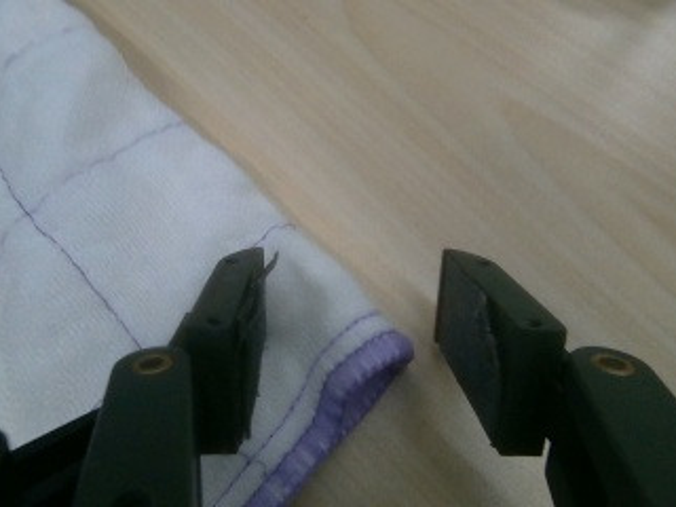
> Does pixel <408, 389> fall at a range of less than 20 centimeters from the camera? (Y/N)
Y
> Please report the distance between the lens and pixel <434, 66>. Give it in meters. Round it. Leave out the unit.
0.15
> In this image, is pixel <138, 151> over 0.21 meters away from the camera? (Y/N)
N
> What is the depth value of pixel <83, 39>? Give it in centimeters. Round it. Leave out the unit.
12
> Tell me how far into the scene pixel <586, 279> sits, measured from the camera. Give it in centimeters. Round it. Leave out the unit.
12
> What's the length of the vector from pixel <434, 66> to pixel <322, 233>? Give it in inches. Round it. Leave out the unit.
3
